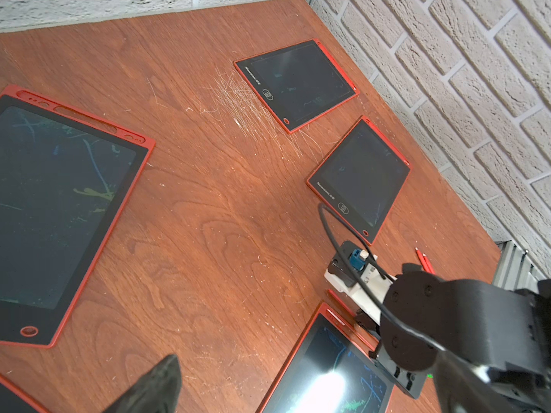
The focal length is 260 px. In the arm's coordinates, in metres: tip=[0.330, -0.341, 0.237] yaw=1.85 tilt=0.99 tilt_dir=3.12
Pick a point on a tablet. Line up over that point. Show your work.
Tablet: at (45, 166)
Spot straight below the gripper: (225, 352)
Offset right in the image ≈ -0.202 m
Offset up in the image ≈ 0.161 m
Image right, in the arm's axes = (cos(yaw), sin(yaw)) = (cos(1.85), sin(1.85)) = (-0.276, 0.961)
Image up, in the arm's axes = (-sin(yaw), cos(yaw)) = (-0.961, -0.276)
Move = offset right · image right + offset up · image up = -0.202 · (-0.276, 0.961) + 0.161 · (-0.961, -0.276) = (-0.099, -0.239) m
Target = tip + move = (0.330, -0.341) + (-0.099, -0.239) = (0.231, -0.580) m
Distance to move = √((-0.099)² + (-0.239)²) = 0.259 m
Already lined up (within 0.02 m)? 0.259 ≥ 0.02, so no
